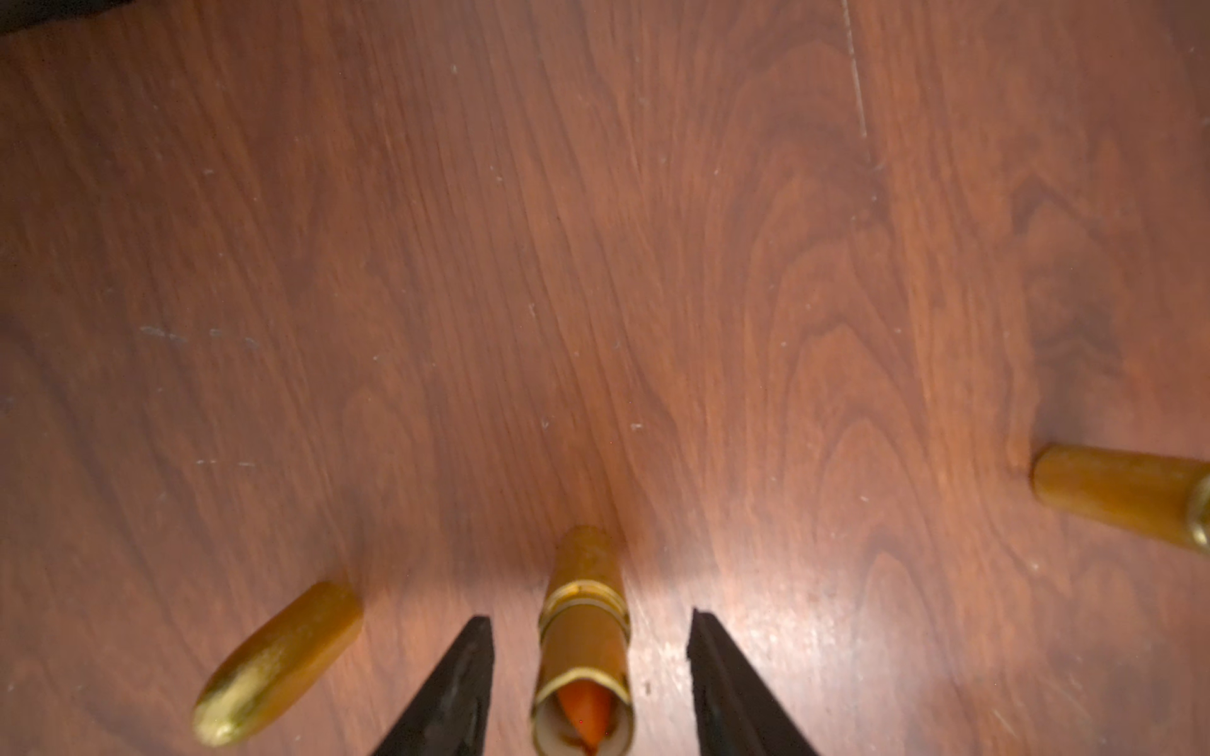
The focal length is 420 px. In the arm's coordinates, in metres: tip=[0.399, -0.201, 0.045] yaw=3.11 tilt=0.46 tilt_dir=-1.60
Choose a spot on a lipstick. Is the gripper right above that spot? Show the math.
Lipstick: at (581, 654)
Going straight down, the gripper lands at: (596, 629)
Offset right in the image ~ -0.002 m
Offset up in the image ~ 0.009 m, after correcting for the viewing angle (in raw pixels, the point is below the landing spot)
Image right, in the arm's axes = (cos(yaw), sin(yaw)) = (cos(3.11), sin(3.11)) = (-1.000, 0.032)
Image up, in the arm's axes = (-sin(yaw), cos(yaw)) = (-0.032, -1.000)
Move = offset right * image right + offset up * image up = -0.002 * (-1.000, 0.032) + 0.009 * (-0.032, -1.000) = (0.002, -0.009) m
New position = tip + move = (0.399, -0.201) + (0.002, -0.009) = (0.401, -0.210) m
Length of the move = sqrt(0.002**2 + (-0.009)**2) = 0.009 m
Lined up (within 0.02 m)? 0.009 < 0.02, so yes
